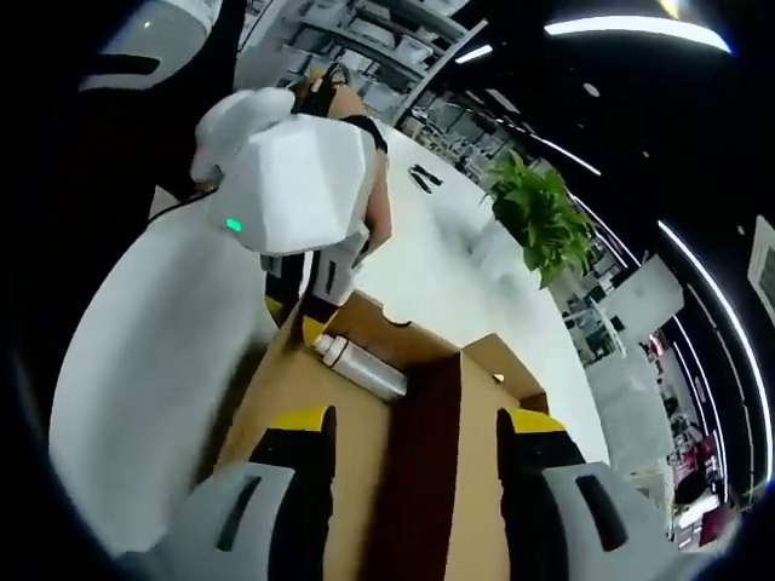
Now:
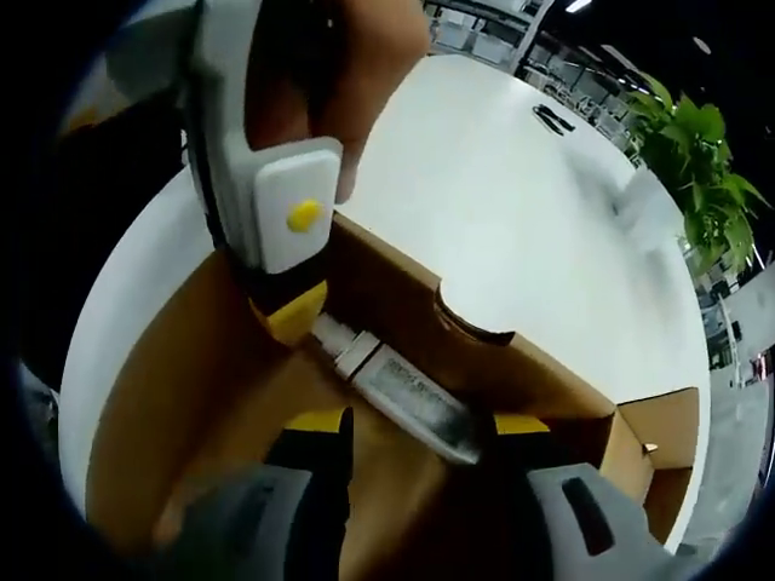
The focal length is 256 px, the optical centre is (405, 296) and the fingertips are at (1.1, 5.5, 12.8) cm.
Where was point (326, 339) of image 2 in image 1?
[318, 345]
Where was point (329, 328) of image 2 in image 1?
[320, 339]
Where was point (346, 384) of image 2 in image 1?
[330, 368]
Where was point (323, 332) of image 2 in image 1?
[317, 342]
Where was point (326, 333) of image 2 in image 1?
[318, 342]
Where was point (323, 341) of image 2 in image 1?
[317, 347]
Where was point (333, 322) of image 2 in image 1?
[319, 336]
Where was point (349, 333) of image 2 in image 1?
[330, 339]
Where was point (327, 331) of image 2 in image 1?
[319, 340]
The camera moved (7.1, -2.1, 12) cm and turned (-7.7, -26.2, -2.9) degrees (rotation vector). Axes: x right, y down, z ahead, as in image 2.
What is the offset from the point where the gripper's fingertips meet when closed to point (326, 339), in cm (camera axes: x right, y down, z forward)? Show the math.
In image 1: (318, 345)
Lens distortion: small
Corrected for the turn = (318, 345) rotated by (7.7, 26.2, 2.9) degrees = (438, 307)
Shift in x = 438 − 326 = 112 px
Pixels from centre = 438 − 405 = 33 px
Depth = (focal length × move right − pixels from centre × move ahead) ÷ shift = (256 × 7.1 − 33 × 12) ÷ 112 = (1817.6 − 396) ÷ 112 = 1421.6 ÷ 112 = 12.7 cm
Right of the camera ≈ -4.1 cm
Down from the camera ≈ 2.2 cm
Offset = (right, down, depth) − fingertips = (-4.1, 2.2, 12.7) − (1.1, 5.5, 12.8) = (-5.2, -3.3, -0.1) cm
Between the fingers? no
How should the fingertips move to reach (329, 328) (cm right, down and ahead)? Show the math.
In image 1: (320, 339)
Lens distortion: small
Corrected for the turn = (320, 339) rotated by (7.7, 26.2, 2.9) degrees = (440, 301)
Shift in x = 440 − 329 = 111 px
Pixels from centre = 440 − 405 = 35 px
Depth = (focal length × move right − pixels from centre × move ahead) ÷ shift = (256 × 7.1 − 35 × 12) ÷ 111 = (1817.6 − 420) ÷ 111 = 1397.6 ÷ 111 = 12.6 cm
Right of the camera = (x − centre x) × depth ÷ focal length = (329 − 405) × 12.6 ÷ 256 = -3.7 cm
Down from the camera = (y − centre y) × depth ÷ focal length = (328 − 296) × 12.6 ÷ 256 = 1.6 cm
Offset = (right, down, depth) − fingertips = (-3.7, 1.6, 12.6) − (1.1, 5.5, 12.8) = (-4.8, -3.9, -0.2) cm
Between the fingers? no
